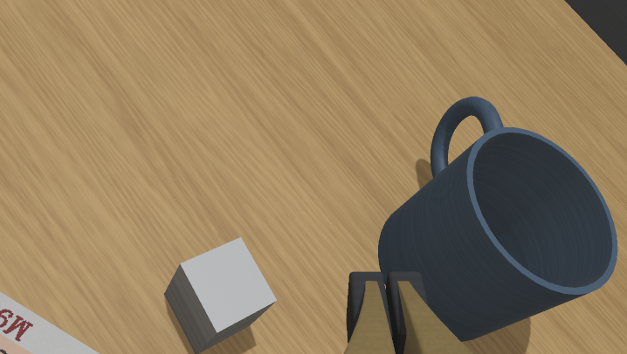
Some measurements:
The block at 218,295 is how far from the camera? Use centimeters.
20.4
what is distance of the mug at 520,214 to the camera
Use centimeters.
29.3
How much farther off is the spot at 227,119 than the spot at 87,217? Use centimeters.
5.4
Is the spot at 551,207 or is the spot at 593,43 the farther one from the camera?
spot at 593,43
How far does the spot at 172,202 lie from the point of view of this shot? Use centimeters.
25.5
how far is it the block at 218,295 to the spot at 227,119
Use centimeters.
11.5
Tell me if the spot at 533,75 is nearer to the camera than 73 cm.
yes
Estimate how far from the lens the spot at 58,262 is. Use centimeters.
22.3
